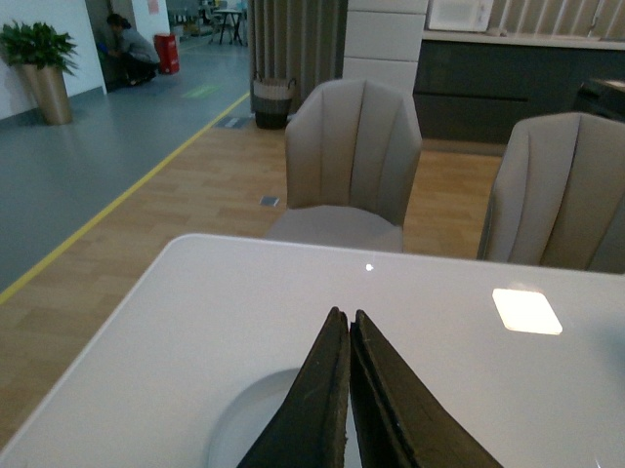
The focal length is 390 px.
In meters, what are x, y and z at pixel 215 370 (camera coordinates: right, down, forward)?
(-0.126, 0.170, 0.506)

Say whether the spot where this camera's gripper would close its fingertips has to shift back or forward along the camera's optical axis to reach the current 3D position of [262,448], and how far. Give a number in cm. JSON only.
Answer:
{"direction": "back", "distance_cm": 4.3}

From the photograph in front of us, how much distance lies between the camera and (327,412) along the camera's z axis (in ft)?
0.215

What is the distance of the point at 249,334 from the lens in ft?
1.854

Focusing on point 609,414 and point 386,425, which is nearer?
point 386,425

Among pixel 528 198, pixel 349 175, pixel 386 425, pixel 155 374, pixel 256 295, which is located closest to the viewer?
pixel 386 425

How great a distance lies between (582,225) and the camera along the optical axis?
100.8 cm

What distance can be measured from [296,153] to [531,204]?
0.664 meters

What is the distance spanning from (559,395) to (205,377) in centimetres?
44.5

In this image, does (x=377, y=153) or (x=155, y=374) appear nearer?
(x=155, y=374)

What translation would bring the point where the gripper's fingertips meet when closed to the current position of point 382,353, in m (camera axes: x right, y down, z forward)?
(0.006, 0.003, -0.020)

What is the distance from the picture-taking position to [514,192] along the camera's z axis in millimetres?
1004

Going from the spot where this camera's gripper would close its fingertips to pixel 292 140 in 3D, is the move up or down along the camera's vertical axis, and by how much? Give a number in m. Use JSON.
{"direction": "up", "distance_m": 0.311}

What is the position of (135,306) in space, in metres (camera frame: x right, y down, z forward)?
(-0.280, 0.106, 0.614)

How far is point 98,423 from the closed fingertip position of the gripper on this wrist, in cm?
46.2

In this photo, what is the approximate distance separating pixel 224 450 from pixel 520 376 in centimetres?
38.0

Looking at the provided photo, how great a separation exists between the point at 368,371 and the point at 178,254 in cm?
71.7

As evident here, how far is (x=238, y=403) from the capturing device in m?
0.454

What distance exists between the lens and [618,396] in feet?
1.582

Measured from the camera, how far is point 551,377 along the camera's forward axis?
505mm

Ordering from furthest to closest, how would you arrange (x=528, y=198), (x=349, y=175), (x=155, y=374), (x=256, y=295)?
(x=349, y=175)
(x=528, y=198)
(x=256, y=295)
(x=155, y=374)

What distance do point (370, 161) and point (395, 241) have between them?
0.258 m

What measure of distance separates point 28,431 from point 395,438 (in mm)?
527

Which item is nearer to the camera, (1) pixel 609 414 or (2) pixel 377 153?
(1) pixel 609 414

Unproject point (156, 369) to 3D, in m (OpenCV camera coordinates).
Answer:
(-0.203, 0.170, 0.508)

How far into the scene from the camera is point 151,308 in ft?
2.003

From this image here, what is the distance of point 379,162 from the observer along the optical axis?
1.168 meters
